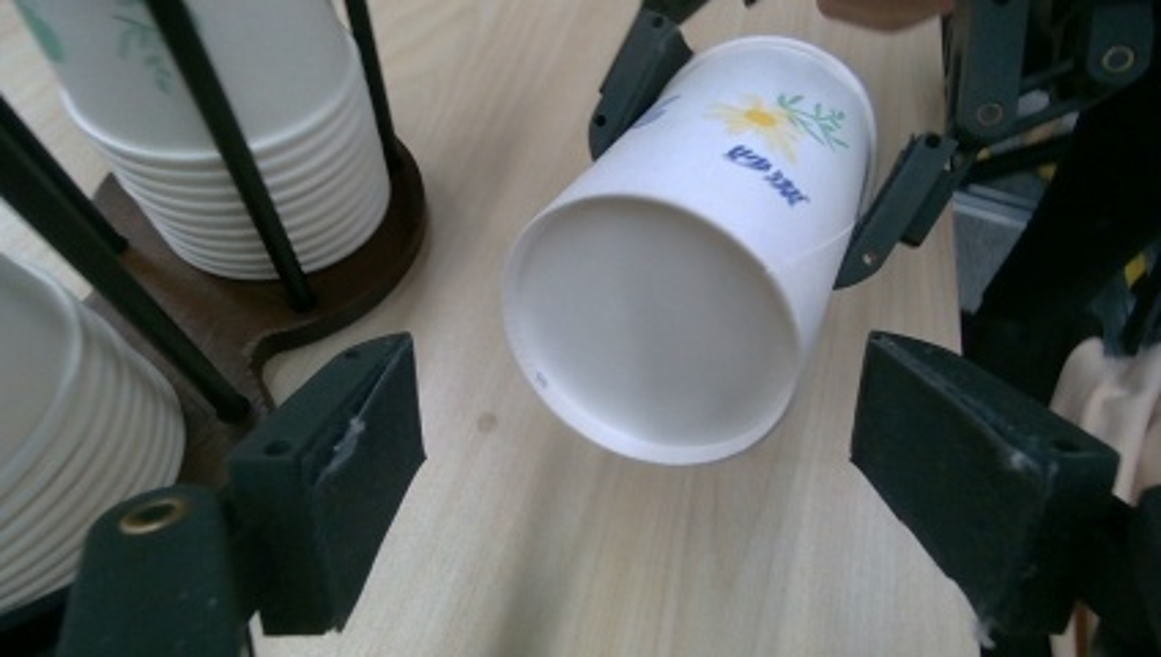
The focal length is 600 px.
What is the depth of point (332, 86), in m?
0.155
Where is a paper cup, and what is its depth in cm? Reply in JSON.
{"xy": [672, 272], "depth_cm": 9.4}
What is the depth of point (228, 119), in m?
0.124
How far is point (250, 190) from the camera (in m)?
0.140
